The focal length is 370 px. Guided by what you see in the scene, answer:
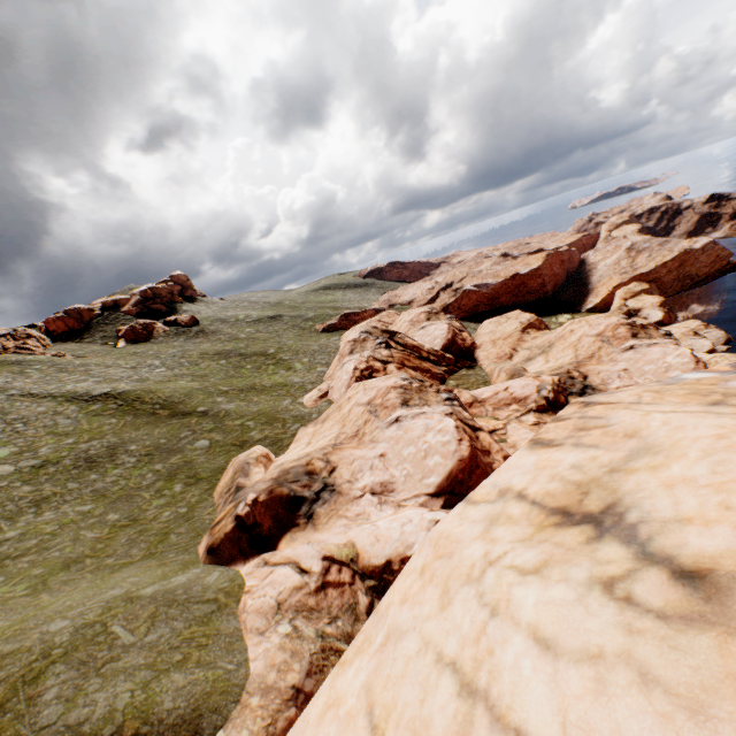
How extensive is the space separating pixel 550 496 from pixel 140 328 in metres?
73.9

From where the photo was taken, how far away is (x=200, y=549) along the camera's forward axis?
20.2m

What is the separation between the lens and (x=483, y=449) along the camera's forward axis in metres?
23.8

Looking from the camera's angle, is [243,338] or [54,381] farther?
[243,338]

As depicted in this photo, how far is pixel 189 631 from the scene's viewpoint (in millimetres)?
14047

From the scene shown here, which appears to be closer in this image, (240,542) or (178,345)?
(240,542)

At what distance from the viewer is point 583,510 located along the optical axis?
309 centimetres

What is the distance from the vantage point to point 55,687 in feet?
36.8

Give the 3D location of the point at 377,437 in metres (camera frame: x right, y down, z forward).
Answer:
(0.67, 4.75, 25.11)

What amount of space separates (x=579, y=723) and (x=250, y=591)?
17.8 m

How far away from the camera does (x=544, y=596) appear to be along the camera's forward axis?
241cm

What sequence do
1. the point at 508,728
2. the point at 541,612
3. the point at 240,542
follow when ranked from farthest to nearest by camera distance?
1. the point at 240,542
2. the point at 541,612
3. the point at 508,728

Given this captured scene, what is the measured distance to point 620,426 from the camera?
4180 millimetres

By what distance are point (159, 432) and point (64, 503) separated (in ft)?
30.3

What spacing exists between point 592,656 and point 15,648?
18340 mm

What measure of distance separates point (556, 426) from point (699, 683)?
147 inches

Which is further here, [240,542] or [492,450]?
[492,450]

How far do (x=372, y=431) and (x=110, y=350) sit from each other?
170 feet

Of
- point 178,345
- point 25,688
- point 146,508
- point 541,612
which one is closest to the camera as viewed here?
point 541,612

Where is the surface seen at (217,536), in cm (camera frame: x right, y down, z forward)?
(-789, 886, 1934)

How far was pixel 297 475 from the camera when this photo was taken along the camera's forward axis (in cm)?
2327

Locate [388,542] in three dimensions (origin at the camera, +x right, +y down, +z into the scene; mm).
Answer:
(941, 8145, 17203)

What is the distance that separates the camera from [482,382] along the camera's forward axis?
42250mm
